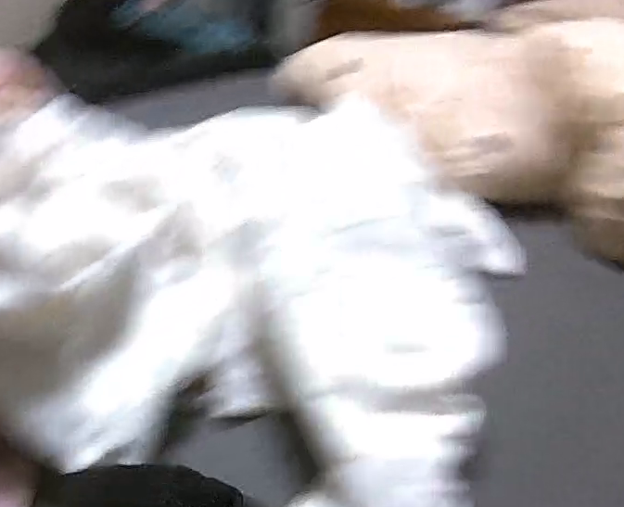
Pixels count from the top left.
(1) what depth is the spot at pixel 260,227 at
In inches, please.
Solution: 14.8 in
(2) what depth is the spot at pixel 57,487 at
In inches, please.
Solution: 11.9 in
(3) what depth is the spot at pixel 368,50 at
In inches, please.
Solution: 30.3 in
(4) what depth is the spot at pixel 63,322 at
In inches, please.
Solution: 11.3 in
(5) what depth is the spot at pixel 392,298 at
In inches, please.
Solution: 13.7 in
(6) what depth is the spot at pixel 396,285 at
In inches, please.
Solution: 13.9 in
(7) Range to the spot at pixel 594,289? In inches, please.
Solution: 23.4 in
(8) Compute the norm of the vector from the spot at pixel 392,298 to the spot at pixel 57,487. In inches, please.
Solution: 7.5 in
